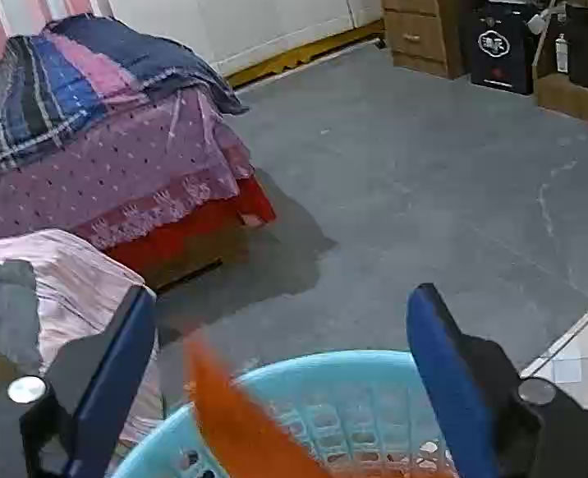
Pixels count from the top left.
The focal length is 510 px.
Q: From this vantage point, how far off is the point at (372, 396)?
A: 30.3 centimeters.
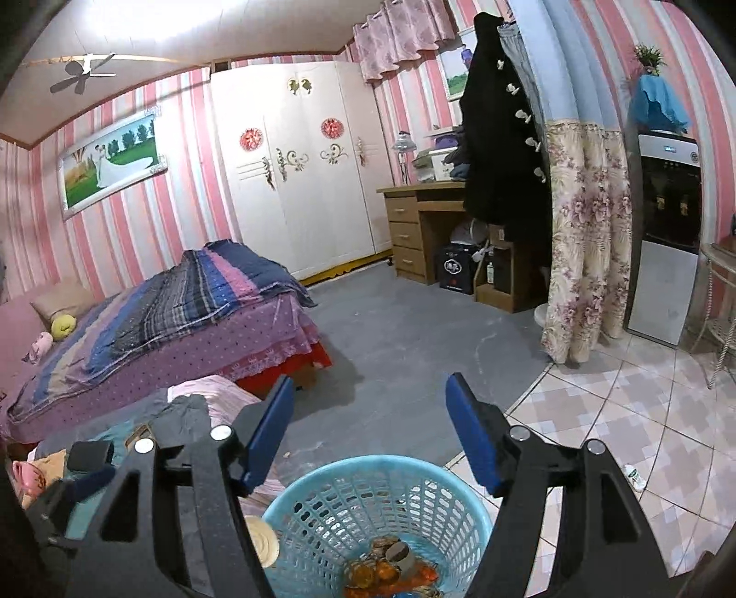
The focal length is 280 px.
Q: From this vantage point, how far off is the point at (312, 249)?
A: 245.7 centimeters.
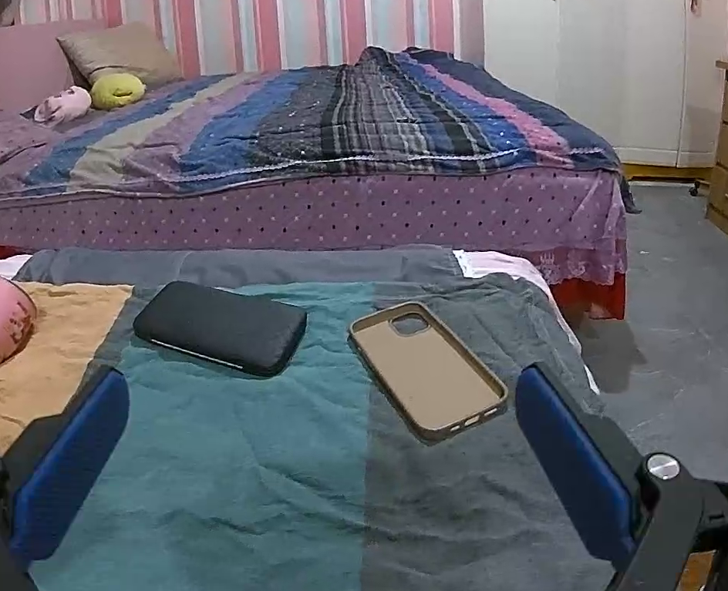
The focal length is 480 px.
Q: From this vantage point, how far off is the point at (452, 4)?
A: 236.5 centimeters.
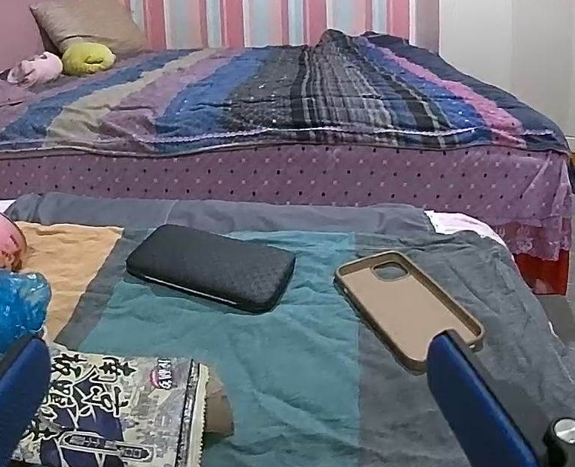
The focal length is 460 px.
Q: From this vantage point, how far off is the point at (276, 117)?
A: 100.4 centimeters.
